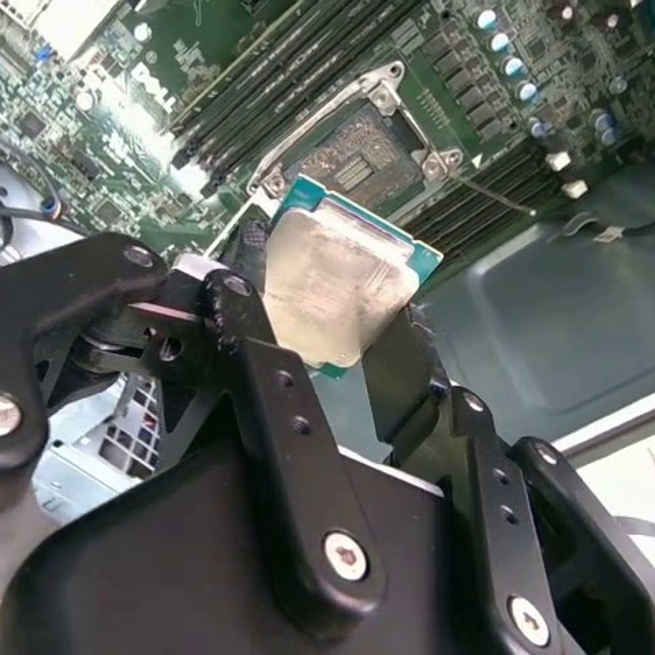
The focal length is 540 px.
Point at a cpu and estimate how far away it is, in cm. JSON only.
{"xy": [335, 292], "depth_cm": 14.7}
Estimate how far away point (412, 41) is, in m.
0.258
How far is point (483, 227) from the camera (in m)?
0.310
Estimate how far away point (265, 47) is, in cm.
25.8
